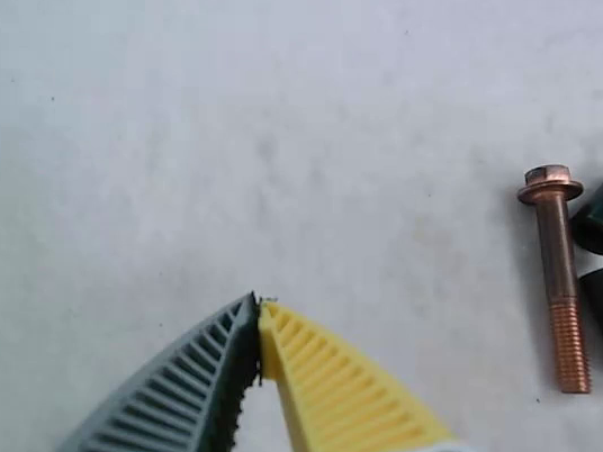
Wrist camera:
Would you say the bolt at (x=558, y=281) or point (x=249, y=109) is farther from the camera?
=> Point (x=249, y=109)
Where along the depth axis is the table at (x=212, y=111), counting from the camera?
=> 20.4 centimetres
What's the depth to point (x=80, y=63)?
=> 21.6 centimetres
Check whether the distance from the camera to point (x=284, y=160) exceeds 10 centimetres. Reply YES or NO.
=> YES
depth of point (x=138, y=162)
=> 19.7 centimetres
